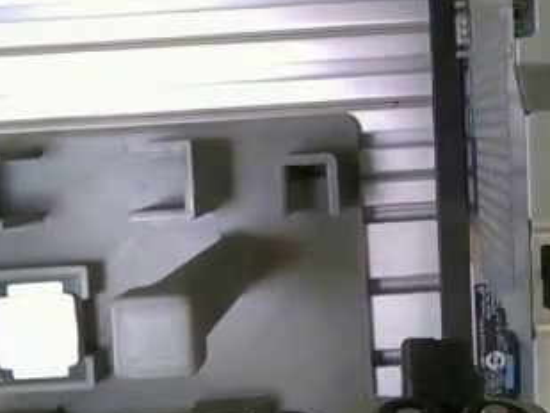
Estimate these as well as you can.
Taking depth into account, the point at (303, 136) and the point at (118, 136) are 4 inches apart.
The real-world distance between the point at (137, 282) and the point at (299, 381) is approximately 4 inches.
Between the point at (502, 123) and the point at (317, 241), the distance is 6 inches.
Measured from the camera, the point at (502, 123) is 9 inches away.
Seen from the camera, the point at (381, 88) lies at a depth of 14 inches.
